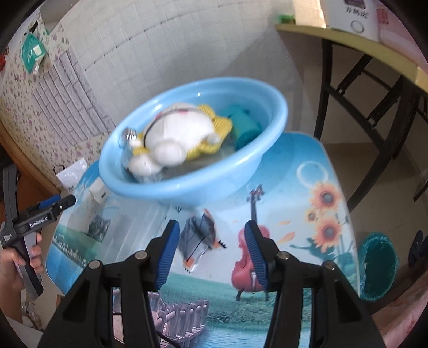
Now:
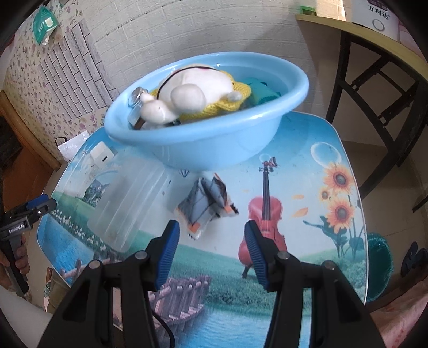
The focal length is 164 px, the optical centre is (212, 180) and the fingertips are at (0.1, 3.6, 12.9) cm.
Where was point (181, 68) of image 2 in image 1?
[162, 111]
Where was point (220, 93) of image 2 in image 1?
[200, 137]
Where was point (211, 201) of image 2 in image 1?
[203, 237]
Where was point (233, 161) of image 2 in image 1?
[221, 196]
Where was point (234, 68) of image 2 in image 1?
[216, 96]
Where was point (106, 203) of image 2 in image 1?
[110, 240]
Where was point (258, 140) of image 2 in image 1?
[242, 176]
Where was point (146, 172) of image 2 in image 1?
[144, 211]
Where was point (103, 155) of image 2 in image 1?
[102, 191]
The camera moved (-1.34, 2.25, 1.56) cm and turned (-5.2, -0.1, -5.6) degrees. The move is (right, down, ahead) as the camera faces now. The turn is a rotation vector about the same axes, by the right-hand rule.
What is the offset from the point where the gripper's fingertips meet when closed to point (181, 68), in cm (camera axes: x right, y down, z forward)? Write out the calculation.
In image 1: (162, 111)
Lens distortion: too large to triangulate
Estimated depth ~ 13.7 cm
Right of the camera ~ -3.1 cm
Down from the camera ~ -11.4 cm
From the fingertips = (right, down, depth) - fingertips = (-3.1, -11.4, 13.7) - (0.1, 3.6, 12.9) = (-3.2, -15.0, 0.8) cm
Would closing now pinch that exact spot? no
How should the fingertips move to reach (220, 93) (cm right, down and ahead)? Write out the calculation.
In image 1: (200, 137)
Lens distortion: too large to triangulate
Estimated depth ~ 13.5 cm
Right of the camera ~ 0.8 cm
Down from the camera ~ -7.9 cm
From the fingertips = (right, down, depth) - fingertips = (0.8, -7.9, 13.5) - (0.1, 3.6, 12.9) = (0.7, -11.5, 0.6) cm
Would closing now pinch that exact spot? no
